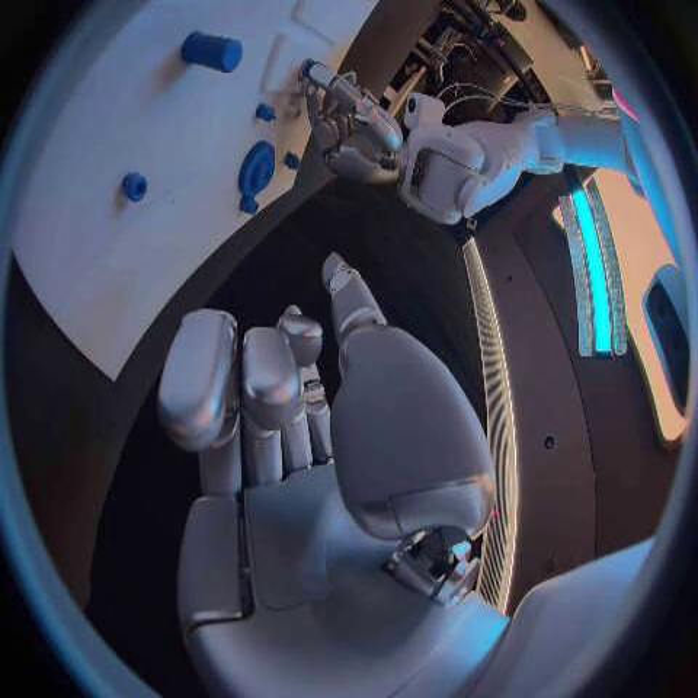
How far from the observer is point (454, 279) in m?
1.710

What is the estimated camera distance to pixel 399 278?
1.196 meters

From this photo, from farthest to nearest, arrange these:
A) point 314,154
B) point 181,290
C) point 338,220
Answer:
point 338,220, point 314,154, point 181,290

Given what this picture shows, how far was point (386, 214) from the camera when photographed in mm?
1468

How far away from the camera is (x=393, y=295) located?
110.3 centimetres

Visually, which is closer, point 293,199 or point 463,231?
point 293,199

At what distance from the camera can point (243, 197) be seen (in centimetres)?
20.5

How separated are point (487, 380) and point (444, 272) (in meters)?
0.864

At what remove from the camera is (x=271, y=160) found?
190 mm

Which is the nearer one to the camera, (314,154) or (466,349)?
(314,154)

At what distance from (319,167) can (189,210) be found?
0.396m

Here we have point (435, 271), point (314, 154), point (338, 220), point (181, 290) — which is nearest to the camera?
point (181, 290)

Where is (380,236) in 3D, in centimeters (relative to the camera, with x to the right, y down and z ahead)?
(25.2, -63.0, 128.1)

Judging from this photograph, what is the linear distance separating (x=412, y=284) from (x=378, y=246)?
1.000ft

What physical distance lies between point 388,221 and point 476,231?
5.848 feet

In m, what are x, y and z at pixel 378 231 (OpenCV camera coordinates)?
(0.245, -0.664, 1.293)

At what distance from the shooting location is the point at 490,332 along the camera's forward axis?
1454 mm

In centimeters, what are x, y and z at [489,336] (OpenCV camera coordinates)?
(128.1, -7.7, 144.7)

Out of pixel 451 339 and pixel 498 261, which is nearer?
pixel 451 339

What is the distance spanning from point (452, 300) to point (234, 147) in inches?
68.43

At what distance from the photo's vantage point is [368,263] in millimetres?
1100

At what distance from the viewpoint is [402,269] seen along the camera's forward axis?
1258 millimetres

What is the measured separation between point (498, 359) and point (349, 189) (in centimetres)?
160.3
